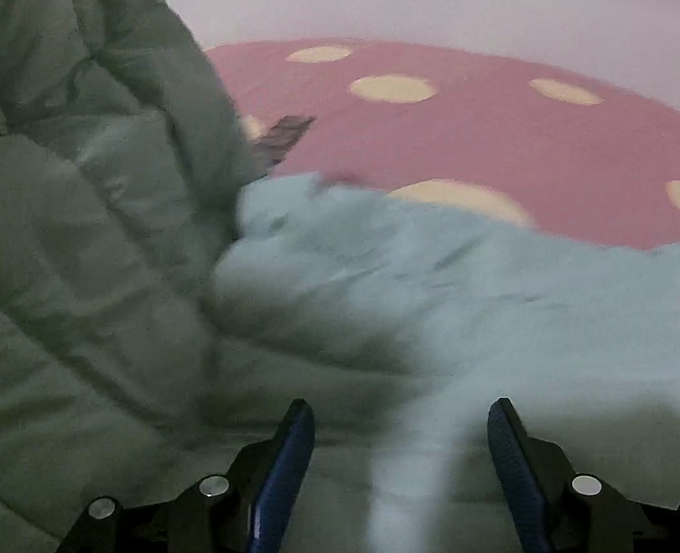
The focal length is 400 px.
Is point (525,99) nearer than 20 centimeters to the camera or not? no
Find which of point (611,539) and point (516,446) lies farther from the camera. point (516,446)
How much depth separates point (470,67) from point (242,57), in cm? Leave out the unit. 10.3
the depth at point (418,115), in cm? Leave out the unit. 40.5
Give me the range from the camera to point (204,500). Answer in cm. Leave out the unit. 7.1
